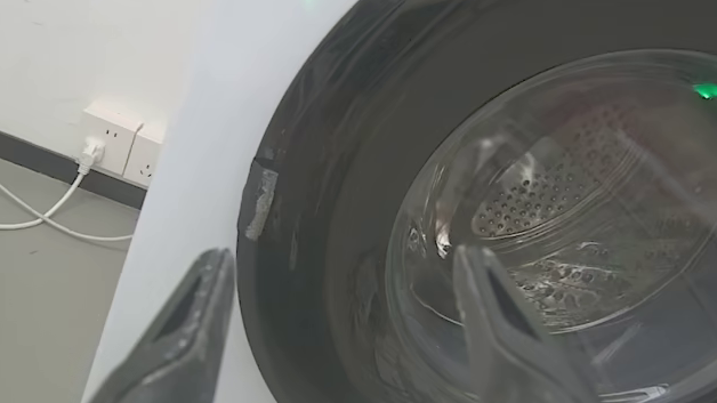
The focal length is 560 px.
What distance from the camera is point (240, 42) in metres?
0.325

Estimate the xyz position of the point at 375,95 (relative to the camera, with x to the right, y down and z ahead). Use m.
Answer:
(0.009, -0.060, 0.318)

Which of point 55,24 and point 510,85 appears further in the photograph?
point 55,24

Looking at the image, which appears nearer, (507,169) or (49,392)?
(507,169)

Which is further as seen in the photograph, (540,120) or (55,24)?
(55,24)

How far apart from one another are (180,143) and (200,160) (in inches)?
0.63

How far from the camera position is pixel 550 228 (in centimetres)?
43.2

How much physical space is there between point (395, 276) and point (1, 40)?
0.890 meters

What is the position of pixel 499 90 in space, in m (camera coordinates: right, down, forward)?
(0.083, -0.065, 0.334)

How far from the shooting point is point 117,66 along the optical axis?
0.973 metres

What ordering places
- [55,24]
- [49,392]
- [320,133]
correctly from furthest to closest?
[55,24] > [49,392] > [320,133]

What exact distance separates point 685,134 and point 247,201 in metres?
0.292

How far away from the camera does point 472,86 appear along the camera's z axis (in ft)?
1.074

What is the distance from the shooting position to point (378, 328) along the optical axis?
0.416 metres

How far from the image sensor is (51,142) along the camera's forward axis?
1044 millimetres

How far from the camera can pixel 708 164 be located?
390mm

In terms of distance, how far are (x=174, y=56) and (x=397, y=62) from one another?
74.6 centimetres

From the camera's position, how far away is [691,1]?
0.298m

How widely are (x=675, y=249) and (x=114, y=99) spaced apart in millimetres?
912

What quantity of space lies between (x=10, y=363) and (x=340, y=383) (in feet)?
1.689

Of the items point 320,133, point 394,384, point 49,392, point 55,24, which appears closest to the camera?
point 320,133

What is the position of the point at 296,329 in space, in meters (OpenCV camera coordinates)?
(-0.044, 0.089, 0.391)

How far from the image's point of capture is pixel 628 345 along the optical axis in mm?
478
